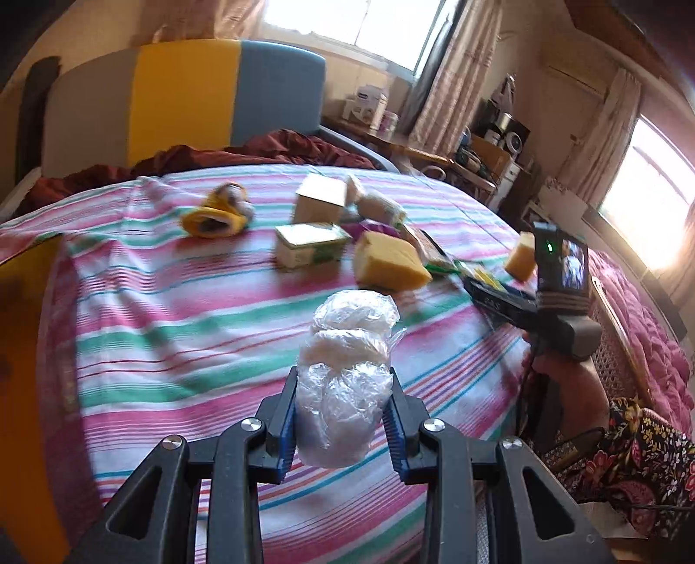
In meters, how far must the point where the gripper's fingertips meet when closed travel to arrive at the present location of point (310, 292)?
0.113

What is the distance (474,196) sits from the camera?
6.062ft

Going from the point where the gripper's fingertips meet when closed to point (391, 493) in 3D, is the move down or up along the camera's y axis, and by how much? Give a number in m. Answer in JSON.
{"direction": "down", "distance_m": 0.078}

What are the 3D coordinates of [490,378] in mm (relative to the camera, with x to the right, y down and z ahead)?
(139, 70, 215)

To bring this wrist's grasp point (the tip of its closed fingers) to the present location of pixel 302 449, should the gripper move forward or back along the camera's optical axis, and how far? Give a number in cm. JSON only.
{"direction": "back", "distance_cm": 3.9}

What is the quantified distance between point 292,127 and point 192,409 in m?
1.050

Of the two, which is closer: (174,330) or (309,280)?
(174,330)

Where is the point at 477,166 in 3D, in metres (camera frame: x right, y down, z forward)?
(0.931, -0.941, 1.489)

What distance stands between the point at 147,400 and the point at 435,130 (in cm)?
190.4

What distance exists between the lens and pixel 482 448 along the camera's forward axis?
2.59 inches

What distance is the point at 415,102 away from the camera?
1327mm

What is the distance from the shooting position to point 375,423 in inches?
3.53

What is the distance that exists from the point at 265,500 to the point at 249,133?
1032 mm

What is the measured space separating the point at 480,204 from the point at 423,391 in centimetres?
75.5

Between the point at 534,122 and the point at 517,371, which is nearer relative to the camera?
the point at 517,371

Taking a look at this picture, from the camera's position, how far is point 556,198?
192.7cm

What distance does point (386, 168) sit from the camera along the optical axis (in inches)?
29.11

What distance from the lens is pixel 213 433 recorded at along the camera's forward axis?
12.7cm

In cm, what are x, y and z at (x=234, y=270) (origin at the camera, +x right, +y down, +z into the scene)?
(-9.5, -2.9, 22.4)

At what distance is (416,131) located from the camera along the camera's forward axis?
1.411 meters

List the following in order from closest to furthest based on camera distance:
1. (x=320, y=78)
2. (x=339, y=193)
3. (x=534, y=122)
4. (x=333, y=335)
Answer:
(x=333, y=335) → (x=339, y=193) → (x=320, y=78) → (x=534, y=122)

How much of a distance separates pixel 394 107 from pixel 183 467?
1886mm

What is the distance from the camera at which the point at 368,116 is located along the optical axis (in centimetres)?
110.9

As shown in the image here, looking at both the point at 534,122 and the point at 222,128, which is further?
the point at 534,122

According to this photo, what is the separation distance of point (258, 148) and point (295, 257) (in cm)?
47.7

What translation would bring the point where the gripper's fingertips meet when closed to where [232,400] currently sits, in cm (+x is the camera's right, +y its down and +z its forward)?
(-6.5, 2.4, 1.3)

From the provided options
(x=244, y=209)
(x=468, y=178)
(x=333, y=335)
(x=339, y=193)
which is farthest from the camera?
(x=468, y=178)
